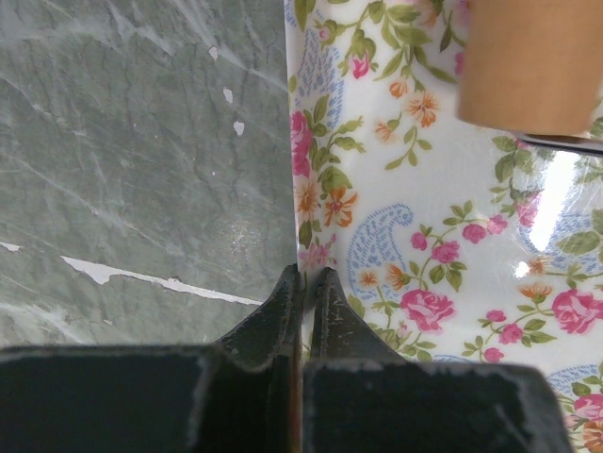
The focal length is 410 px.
How far does the camera sit from the surface at [504, 209] (centimetres)? Answer in JSON.
Answer: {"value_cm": 12.9}
Looking at this photo, what's the depth of the surface at [131, 317] (centimetres)? Answer in JSON.
Answer: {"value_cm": 18.3}
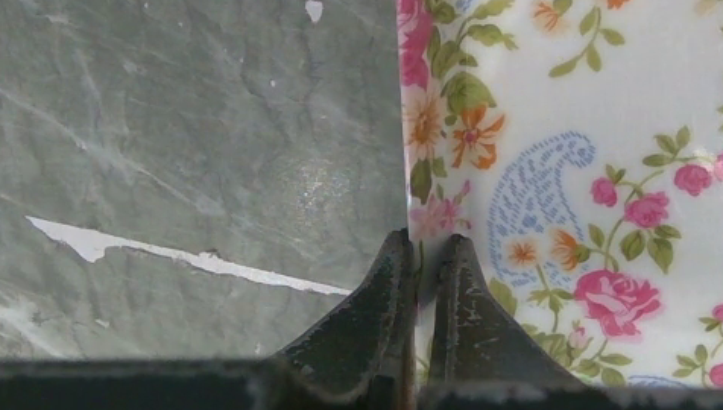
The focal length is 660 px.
How far does the camera sit from the surface at [535, 217] (centimetres)? Answer in JSON.
Answer: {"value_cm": 14.3}
Looking at this photo, what's the depth of the surface at [281, 138] (centimetres)? Answer in JSON.
Answer: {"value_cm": 15.4}
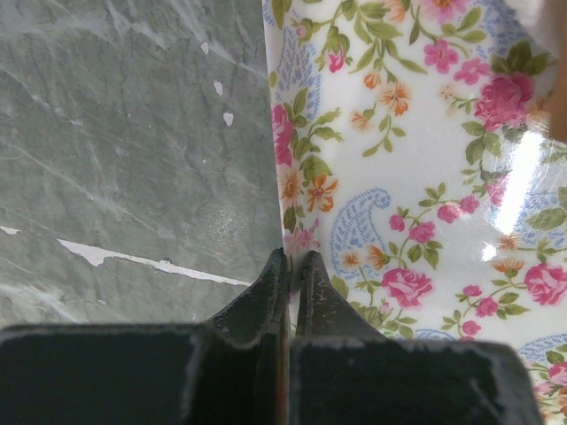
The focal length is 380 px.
How far does the camera sit from the surface at [176, 307] (centimetres)? Answer in JSON.
Answer: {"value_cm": 18.0}
Looking at this photo, what's the depth of the surface at [105, 210] (centimetres)? Answer in JSON.
Answer: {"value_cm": 16.5}
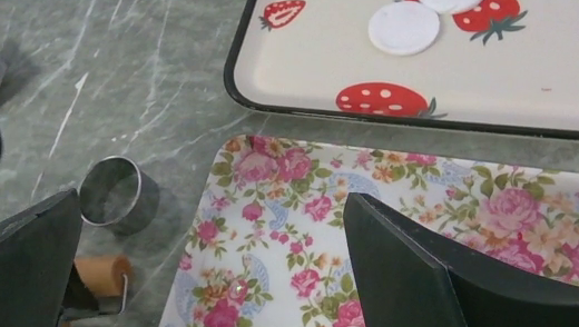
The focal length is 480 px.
How far does the camera sit from the surface at [280, 85] (centimetres)? Answer in JSON.
Answer: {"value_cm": 40.7}
Looking at this photo, what's the depth of the surface at [145, 237] (centimetres)? Answer in JSON.
Answer: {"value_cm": 38.6}
